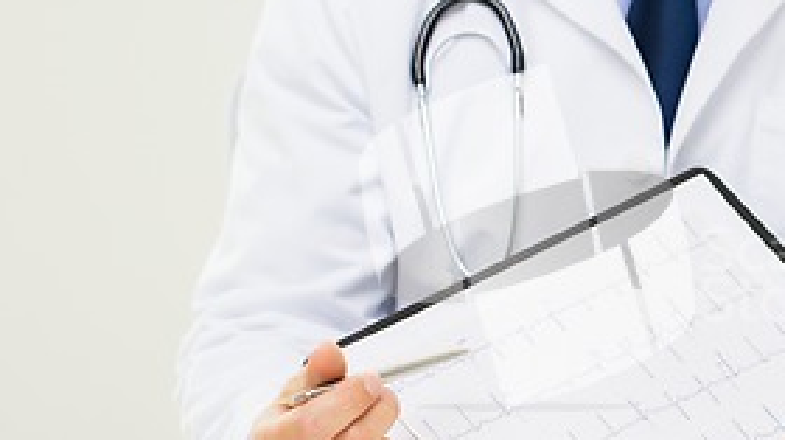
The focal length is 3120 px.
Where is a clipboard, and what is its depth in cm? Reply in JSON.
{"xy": [618, 393], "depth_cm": 210.0}
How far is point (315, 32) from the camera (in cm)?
236.5
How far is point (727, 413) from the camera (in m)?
2.094
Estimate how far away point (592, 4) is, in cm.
234.1
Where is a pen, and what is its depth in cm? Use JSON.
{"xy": [382, 374], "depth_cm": 204.9}
